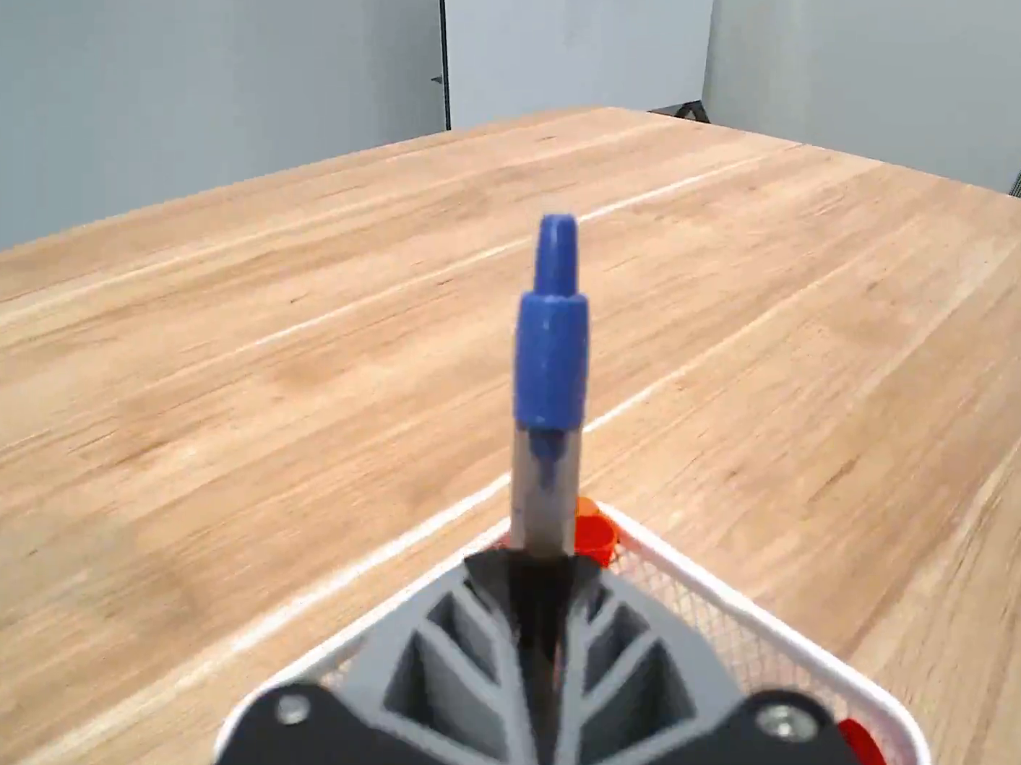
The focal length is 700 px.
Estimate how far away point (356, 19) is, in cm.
191.9
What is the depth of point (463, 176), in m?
0.694
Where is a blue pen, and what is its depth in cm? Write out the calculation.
Location: (554, 316)
Endpoints: (513, 384), (586, 387)
Span in pixels = √((586 − 513)² + (387 − 384)²) = 73 px
Real span ≈ 1.0 cm
Distance from the camera = focal length × real span ÷ span in pixels = 700 × 1.0 ÷ 73 = 9.6 cm
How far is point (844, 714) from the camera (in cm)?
12.2
